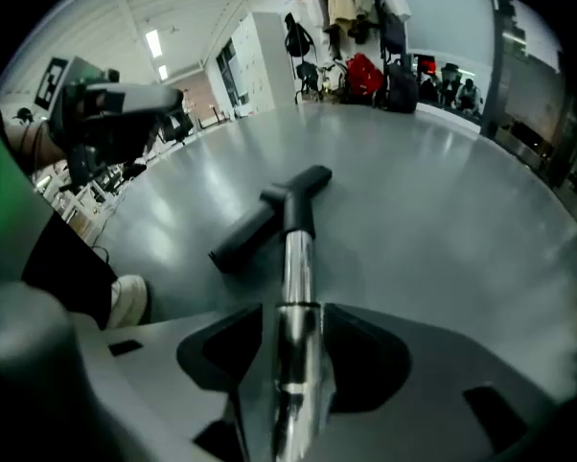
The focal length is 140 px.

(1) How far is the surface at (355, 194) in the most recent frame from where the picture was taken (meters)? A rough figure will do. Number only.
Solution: 0.25
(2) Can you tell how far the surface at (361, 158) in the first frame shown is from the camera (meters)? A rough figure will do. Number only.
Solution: 0.33
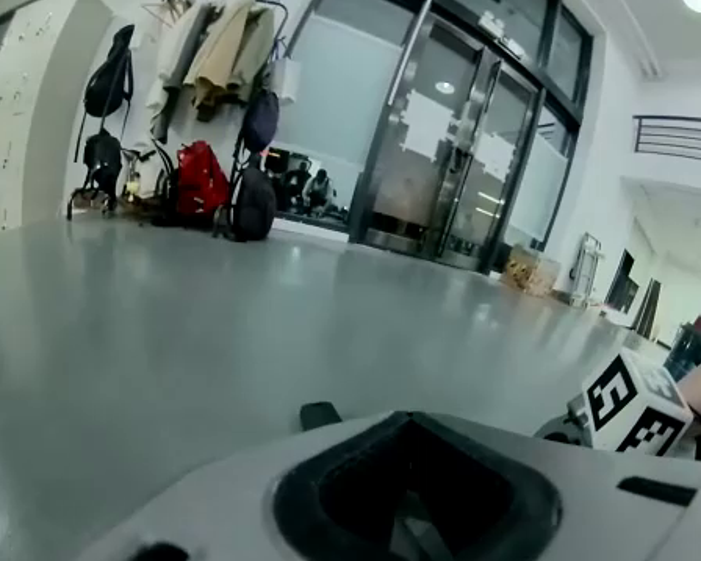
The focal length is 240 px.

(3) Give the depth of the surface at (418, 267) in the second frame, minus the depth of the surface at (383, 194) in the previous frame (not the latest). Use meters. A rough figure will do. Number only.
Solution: 1.55
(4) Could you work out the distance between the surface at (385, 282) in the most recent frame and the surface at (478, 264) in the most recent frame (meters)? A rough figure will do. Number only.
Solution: 1.91
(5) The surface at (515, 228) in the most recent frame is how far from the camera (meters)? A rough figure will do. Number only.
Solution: 2.46
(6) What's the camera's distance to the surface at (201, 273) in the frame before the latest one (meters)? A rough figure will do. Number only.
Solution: 0.21
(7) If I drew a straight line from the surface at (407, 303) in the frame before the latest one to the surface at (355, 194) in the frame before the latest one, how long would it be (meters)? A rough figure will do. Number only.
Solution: 0.20
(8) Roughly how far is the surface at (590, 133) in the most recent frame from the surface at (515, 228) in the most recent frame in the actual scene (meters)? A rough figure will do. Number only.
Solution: 1.87
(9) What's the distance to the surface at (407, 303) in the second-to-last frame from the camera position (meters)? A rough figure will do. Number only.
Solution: 0.13
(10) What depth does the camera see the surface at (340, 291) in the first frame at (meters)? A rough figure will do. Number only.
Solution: 0.15
